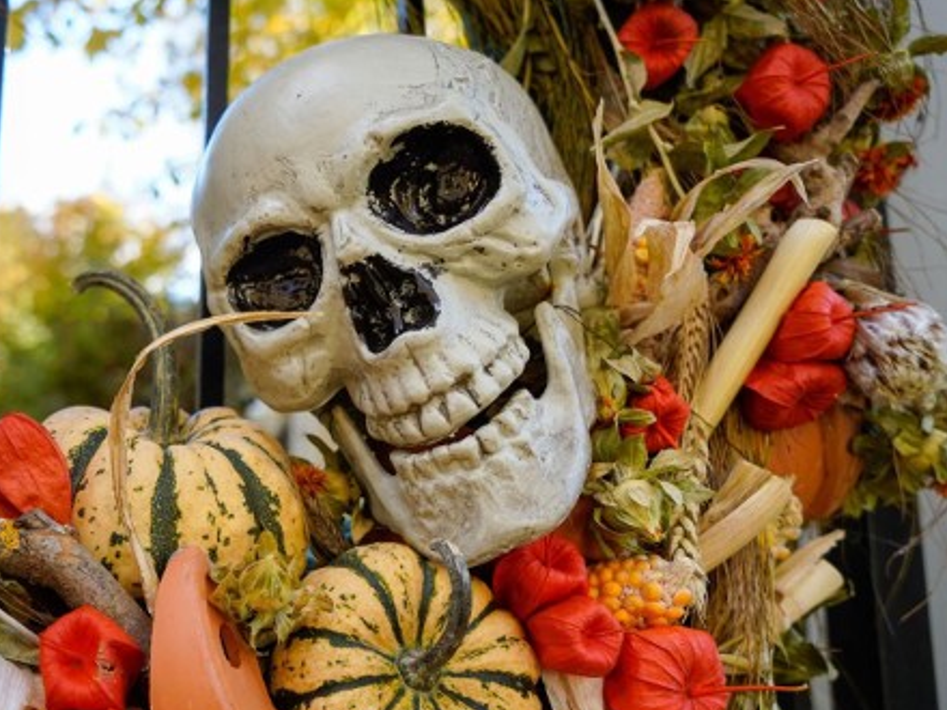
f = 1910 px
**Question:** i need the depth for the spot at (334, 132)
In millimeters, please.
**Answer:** Approximately 752 millimeters

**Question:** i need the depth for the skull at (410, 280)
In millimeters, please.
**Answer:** Approximately 741 millimeters

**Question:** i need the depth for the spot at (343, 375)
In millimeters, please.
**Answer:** Approximately 771 millimeters

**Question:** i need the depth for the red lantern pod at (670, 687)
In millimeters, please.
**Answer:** Approximately 717 millimeters

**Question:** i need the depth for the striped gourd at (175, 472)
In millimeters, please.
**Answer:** Approximately 724 millimeters

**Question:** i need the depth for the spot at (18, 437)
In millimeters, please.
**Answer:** Approximately 700 millimeters

